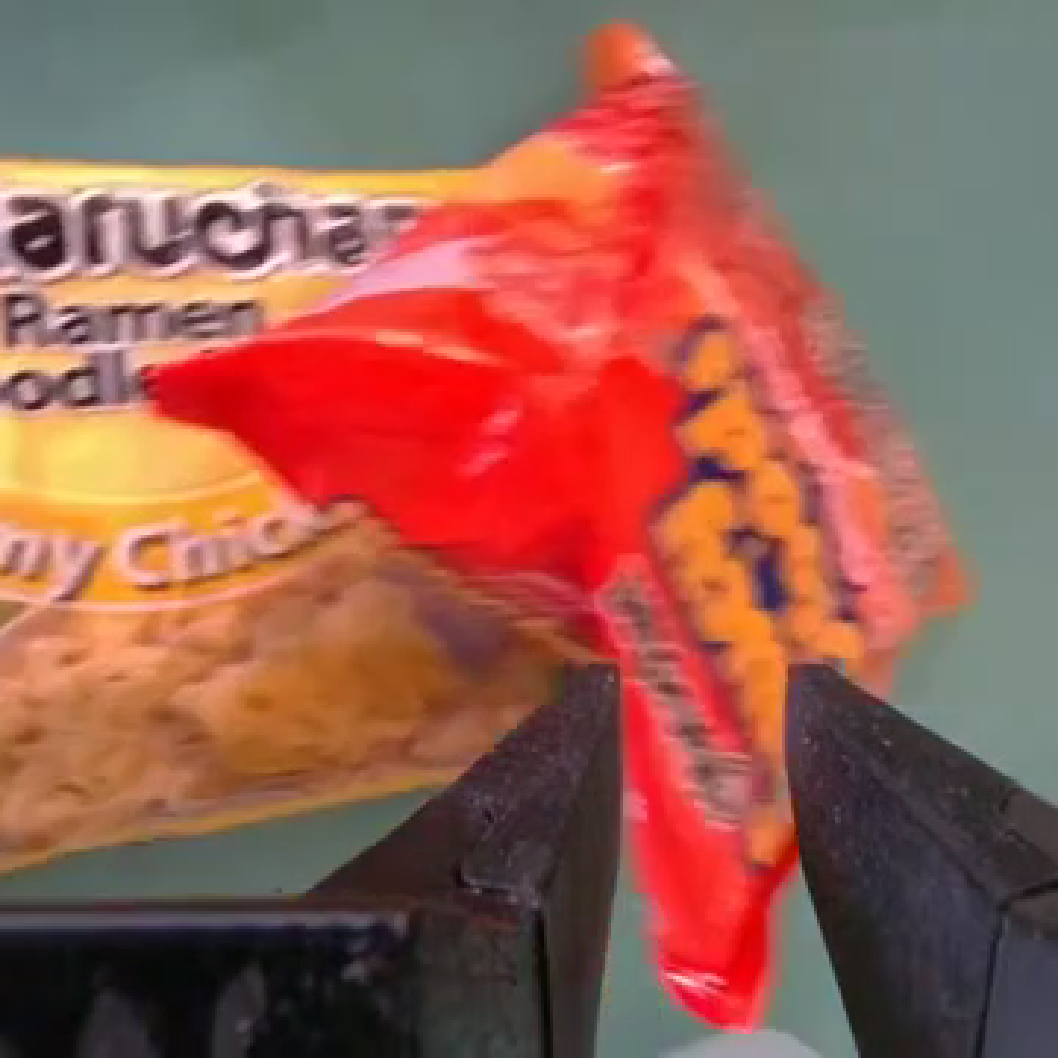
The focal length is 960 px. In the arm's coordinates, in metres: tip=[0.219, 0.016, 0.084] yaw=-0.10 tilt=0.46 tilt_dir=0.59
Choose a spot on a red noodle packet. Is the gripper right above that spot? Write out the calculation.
Red noodle packet: at (671, 504)
Where the gripper would land: (620, 661)
Offset right in the picture ≈ 0.010 m
Offset up in the picture ≈ 0.022 m
Picture right, in the arm's axes = (cos(yaw), sin(yaw)) = (cos(-0.10), sin(-0.10)) = (0.995, -0.100)
Picture up, in the arm's axes = (-sin(yaw), cos(yaw)) = (0.100, 0.995)
Move = offset right × picture right + offset up × picture up = 0.010 × (0.995, -0.100) + 0.022 × (0.100, 0.995) = (0.012, 0.021) m
Target = tip + move = (0.219, 0.016) + (0.012, 0.021) = (0.231, 0.037) m
Distance to move = √(0.012² + 0.021²) = 0.024 m
Lined up (within 0.02 m)? 0.024 ≥ 0.02, so no
